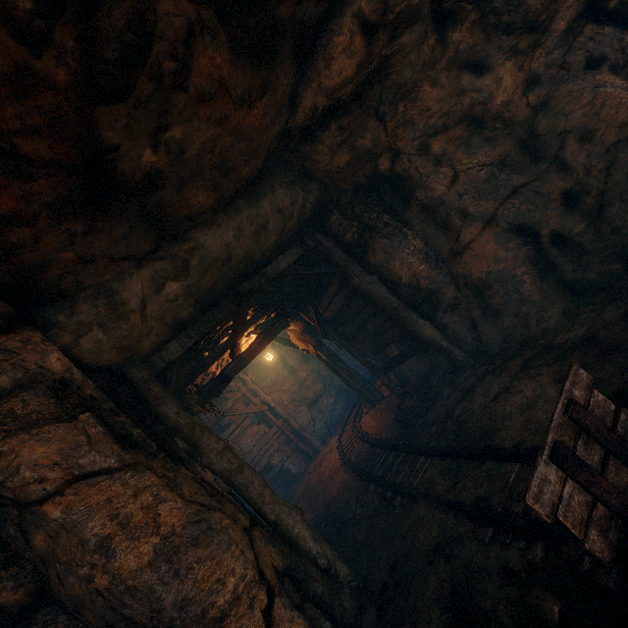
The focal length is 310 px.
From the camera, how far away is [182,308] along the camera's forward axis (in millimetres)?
5004

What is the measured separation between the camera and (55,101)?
2264 mm

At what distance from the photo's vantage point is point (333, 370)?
1026cm

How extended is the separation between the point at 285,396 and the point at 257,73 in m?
12.2

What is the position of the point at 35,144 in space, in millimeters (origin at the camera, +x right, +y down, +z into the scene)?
(-2076, -1263, 2344)

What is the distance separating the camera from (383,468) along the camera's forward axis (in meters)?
6.11

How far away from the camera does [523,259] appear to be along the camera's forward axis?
5.43 meters

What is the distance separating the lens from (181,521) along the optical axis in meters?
3.34

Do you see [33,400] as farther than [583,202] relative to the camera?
No

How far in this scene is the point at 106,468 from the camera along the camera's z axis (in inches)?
134

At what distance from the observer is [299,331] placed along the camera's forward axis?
954 centimetres

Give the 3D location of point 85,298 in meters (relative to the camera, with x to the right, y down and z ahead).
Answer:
(-2.87, -0.19, 3.94)

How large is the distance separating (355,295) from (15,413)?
5974 millimetres

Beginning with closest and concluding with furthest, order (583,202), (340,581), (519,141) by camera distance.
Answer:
1. (340,581)
2. (583,202)
3. (519,141)

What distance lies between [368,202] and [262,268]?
2581 millimetres

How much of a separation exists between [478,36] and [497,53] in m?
0.41

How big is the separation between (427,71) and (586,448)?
17.5 ft

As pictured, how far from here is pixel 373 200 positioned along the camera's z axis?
21.2ft

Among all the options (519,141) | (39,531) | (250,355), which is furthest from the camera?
(250,355)

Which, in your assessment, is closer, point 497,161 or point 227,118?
point 227,118

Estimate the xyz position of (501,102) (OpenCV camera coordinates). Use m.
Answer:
(3.08, -3.46, 5.14)

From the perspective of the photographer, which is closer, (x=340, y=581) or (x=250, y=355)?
(x=340, y=581)

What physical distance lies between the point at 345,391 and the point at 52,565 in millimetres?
12838
